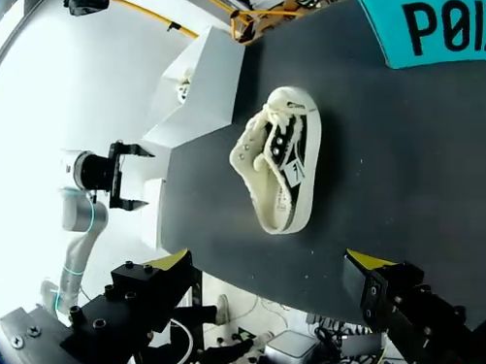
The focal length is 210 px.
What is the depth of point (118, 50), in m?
1.038
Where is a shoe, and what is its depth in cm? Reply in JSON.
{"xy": [275, 153], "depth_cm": 27.4}
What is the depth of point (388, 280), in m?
0.066
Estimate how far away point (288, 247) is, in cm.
33.8
